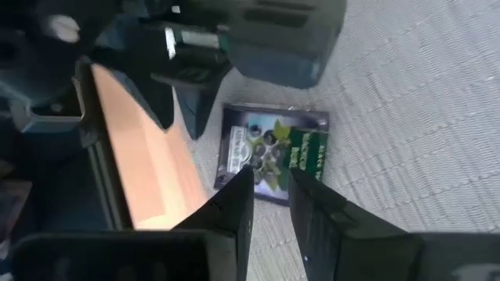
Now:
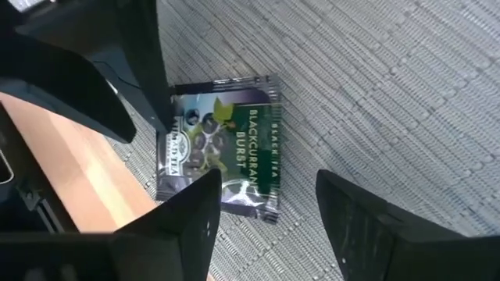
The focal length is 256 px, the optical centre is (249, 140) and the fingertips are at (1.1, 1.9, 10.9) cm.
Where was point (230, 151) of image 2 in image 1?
[284, 160]
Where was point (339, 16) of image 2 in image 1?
[394, 109]
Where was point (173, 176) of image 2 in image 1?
[232, 173]
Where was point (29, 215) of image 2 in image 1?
[77, 148]
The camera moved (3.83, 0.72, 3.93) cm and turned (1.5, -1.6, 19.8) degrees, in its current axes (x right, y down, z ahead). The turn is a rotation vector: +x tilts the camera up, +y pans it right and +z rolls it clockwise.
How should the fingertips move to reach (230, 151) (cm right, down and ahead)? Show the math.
Same point in image 1: (284, 160)
Lens distortion: small
With the camera's turn undone = (284, 160) rotated by (-1.5, 1.6, -19.8) degrees = (297, 152)
Parallax in x = 297 - 230 = 67 px
Pixels from centre = 297 - 249 = 48 px
Depth = (focal length * move right - pixels from centre * move ahead) / parallax = (256 * 3.83 - 48 * 3.93) / 67 = (980.48 - 188.64) / 67 = 791.84 / 67 = 11.8 cm
Right of the camera = (x - centre x) * depth / focal length = (230 - 249) * 11.8 / 256 = -0.9 cm
Down from the camera = (y - centre y) * depth / focal length = (151 - 140) * 11.8 / 256 = 0.5 cm
From the fingertips = (right, down, depth) - fingertips = (-0.9, 0.5, 11.8) - (1.1, 1.9, 10.9) = (-2.0, -1.4, 0.9) cm
Between the fingers? maybe
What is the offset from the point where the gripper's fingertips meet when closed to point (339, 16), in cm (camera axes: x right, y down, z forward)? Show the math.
Same point in image 1: (394, 109)
Lens distortion: small
With the camera's turn undone = (394, 109) rotated by (-1.5, 1.6, -19.8) degrees = (384, 66)
Parallax in y = 66 - 16 = 50 px
Pixels from centre = 66 - 140 = -74 px
Depth = (focal length * move down - pixels from centre * move ahead) / parallax = (256 * 0.72 - (-74) * 3.93) / 50 = (184.32 - (-290.82)) / 50 = 475.14 / 50 = 9.5 cm
Right of the camera = (x - centre x) * depth / focal length = (339 - 249) * 9.5 / 256 = 3.3 cm
Down from the camera = (y - centre y) * depth / focal length = (16 - 140) * 9.5 / 256 = -4.6 cm
From the fingertips = (right, down, depth) - fingertips = (3.3, -4.6, 9.5) - (1.1, 1.9, 10.9) = (2.2, -6.5, -1.4) cm
Between the fingers? no
